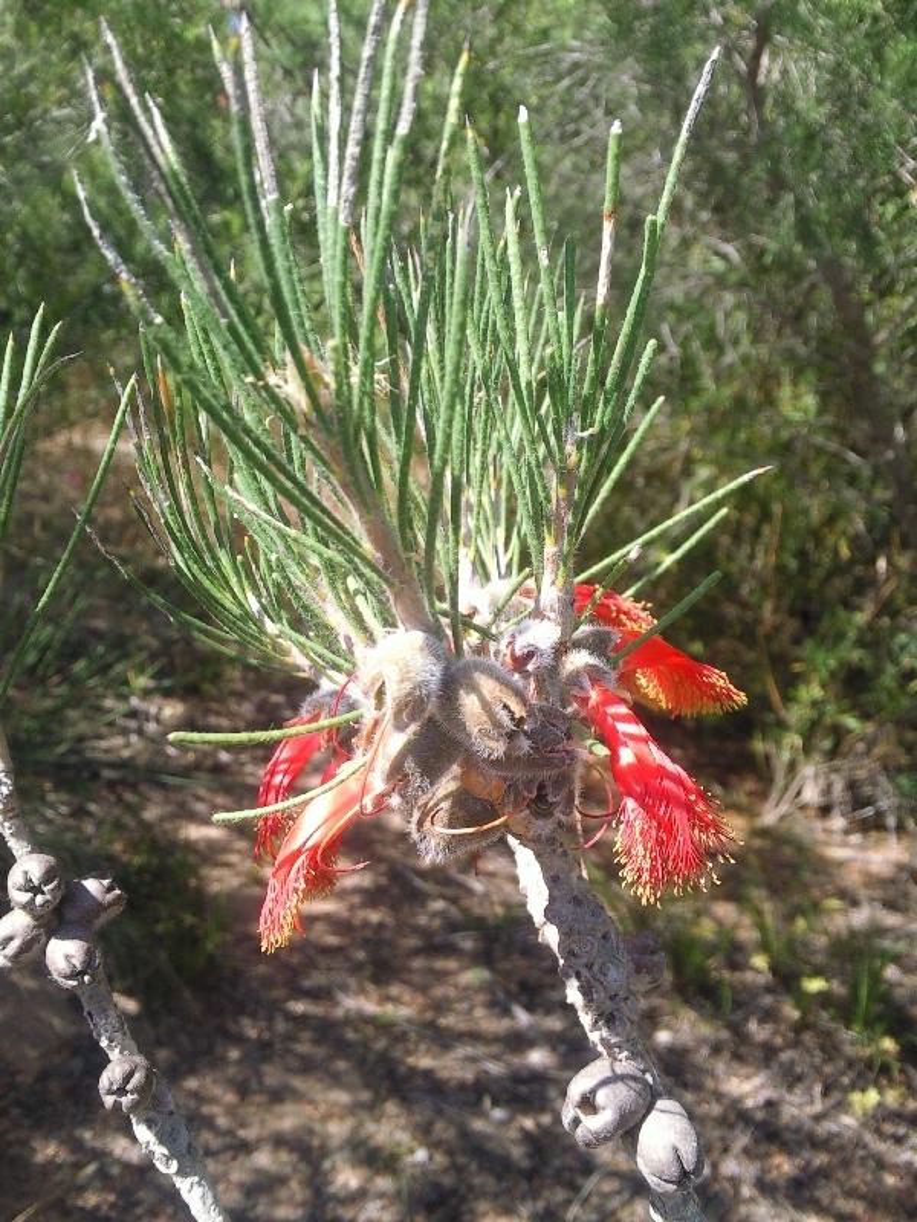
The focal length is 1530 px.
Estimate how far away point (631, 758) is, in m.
0.223
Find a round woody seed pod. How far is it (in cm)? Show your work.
Location: (668, 1149)
Opposite edges: (664, 1099), (673, 1192)
Apparent size = √((673 - 664)² + (1192 - 1099)²) = 93 px
True size ≈ 1.4 cm
Depth = focal length · true size / apparent size = 1530 · 1.4 / 93 = 23.0 cm
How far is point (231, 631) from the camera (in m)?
0.236
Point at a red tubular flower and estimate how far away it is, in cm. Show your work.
Location: (654, 805)
Opposite edges: (599, 685), (690, 886)
Apparent size = √((690 - 599)² + (886 - 685)²) = 221 px
True size ≈ 3.2 cm
Depth = focal length · true size / apparent size = 1530 · 3.2 / 221 = 22.2 cm
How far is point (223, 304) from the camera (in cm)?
17.5
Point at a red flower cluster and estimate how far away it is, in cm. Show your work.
Location: (636, 773)
Opposite edges: (255, 842), (742, 700)
Apparent size = √((742 - 255)² + (842 - 700)²) = 507 px
True size ≈ 7.5 cm
Depth = focal length · true size / apparent size = 1530 · 7.5 / 507 = 22.6 cm
